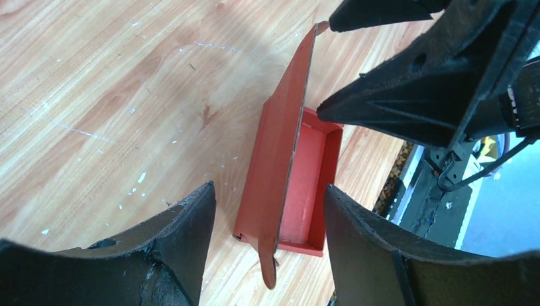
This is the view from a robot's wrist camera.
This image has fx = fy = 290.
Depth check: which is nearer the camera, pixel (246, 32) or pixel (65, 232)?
Pixel (65, 232)

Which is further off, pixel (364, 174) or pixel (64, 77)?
Pixel (364, 174)

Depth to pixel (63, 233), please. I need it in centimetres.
Approximately 19.9 centimeters

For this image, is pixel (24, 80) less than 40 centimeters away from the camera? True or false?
True

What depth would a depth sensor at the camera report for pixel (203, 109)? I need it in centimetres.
Approximately 25.5 centimeters

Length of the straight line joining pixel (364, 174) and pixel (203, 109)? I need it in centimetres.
Approximately 19.1 centimeters

